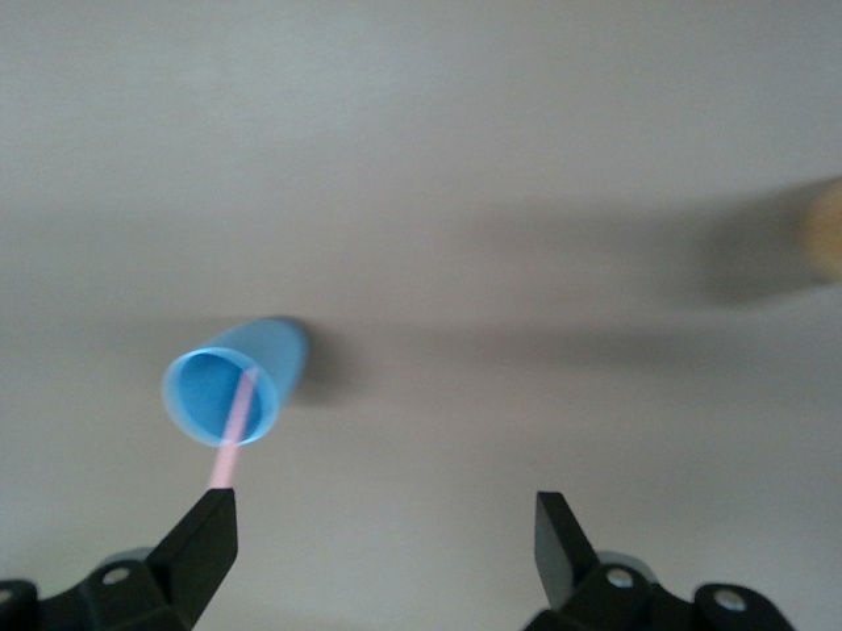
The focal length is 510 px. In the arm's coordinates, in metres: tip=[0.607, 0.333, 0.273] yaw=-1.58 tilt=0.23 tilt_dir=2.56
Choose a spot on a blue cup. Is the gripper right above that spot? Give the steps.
Blue cup: at (200, 381)
Where the gripper would land: (449, 288)
Offset right in the picture ≈ -0.191 m
Offset up in the picture ≈ -0.061 m
Picture right, in the arm's axes = (cos(yaw), sin(yaw)) = (cos(-1.58), sin(-1.58)) = (-0.009, -1.000)
Picture up, in the arm's axes = (-sin(yaw), cos(yaw)) = (1.000, -0.009)
Move = offset right × picture right + offset up × picture up = -0.191 × (-0.009, -1.000) + (-0.061) × (1.000, -0.009) = (-0.059, 0.192) m
Goal = tip + move = (0.607, 0.333) + (-0.059, 0.192) = (0.548, 0.525) m
Length of the move = √((-0.059)² + 0.192²) = 0.201 m
Lined up (within 0.02 m)? 0.201 ≥ 0.02, so no
